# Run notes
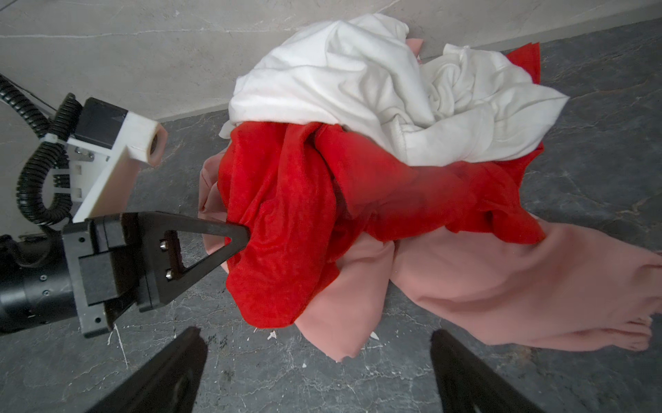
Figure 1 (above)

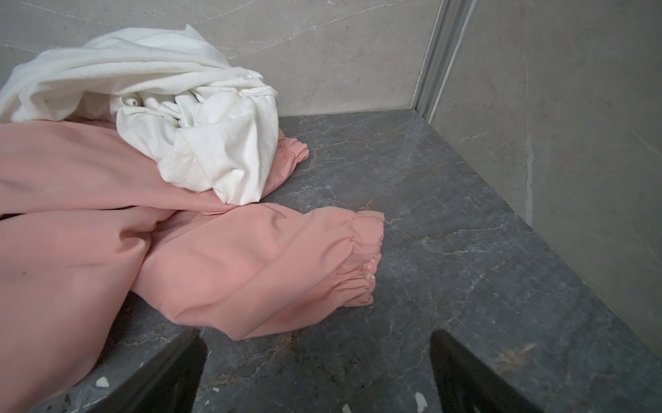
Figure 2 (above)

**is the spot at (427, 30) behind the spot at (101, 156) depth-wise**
yes

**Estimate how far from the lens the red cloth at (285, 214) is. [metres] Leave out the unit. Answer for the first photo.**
0.175

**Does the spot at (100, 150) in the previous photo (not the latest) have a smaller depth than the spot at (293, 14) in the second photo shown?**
yes

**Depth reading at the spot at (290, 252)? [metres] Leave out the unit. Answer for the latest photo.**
0.163

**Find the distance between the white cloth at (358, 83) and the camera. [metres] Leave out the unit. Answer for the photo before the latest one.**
0.172

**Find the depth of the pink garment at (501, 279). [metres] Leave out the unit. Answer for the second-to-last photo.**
0.194

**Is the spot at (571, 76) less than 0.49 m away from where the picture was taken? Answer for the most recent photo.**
yes

